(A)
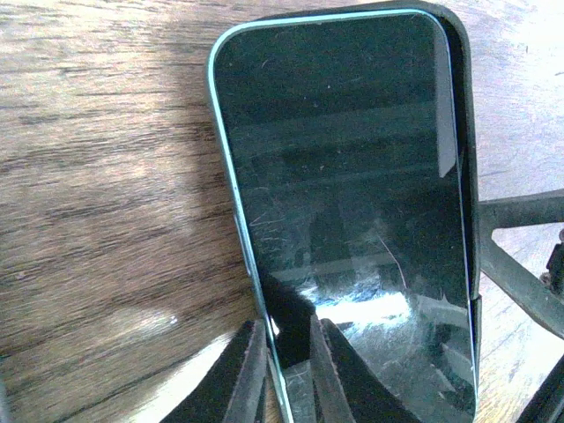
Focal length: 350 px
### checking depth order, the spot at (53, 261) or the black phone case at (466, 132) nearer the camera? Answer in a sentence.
The spot at (53, 261) is nearer.

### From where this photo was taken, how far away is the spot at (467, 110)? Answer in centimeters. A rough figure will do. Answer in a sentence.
It's about 10 cm away.

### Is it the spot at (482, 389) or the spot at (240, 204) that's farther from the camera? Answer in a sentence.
The spot at (482, 389), it's more distant.

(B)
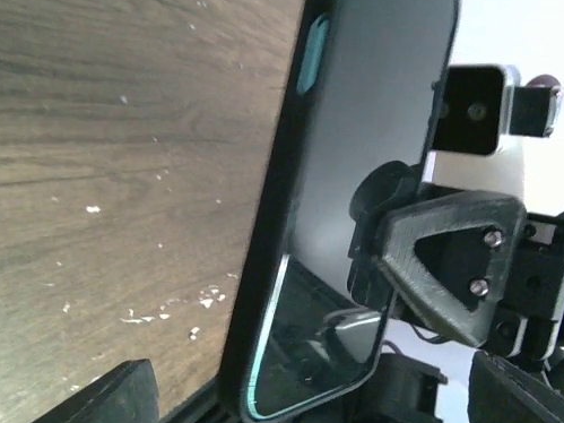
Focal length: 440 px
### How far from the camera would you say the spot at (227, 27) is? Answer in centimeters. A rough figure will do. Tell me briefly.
About 41 cm.

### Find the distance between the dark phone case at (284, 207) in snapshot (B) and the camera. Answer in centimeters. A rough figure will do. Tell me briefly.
Somewhere near 11 cm.

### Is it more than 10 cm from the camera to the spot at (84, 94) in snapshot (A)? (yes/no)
no

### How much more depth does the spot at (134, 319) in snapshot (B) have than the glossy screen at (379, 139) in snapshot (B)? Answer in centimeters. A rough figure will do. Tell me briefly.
About 17 cm.

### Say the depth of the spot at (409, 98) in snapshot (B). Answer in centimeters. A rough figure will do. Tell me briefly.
Around 14 cm.

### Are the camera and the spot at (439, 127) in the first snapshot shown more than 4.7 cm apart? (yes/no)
yes

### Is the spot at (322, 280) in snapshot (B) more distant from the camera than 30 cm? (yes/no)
no

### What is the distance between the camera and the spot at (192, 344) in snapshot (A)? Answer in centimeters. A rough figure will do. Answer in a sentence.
It's 10 cm away.

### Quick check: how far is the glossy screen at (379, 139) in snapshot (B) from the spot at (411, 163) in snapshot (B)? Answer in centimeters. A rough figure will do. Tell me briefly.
About 3 cm, straight-line.

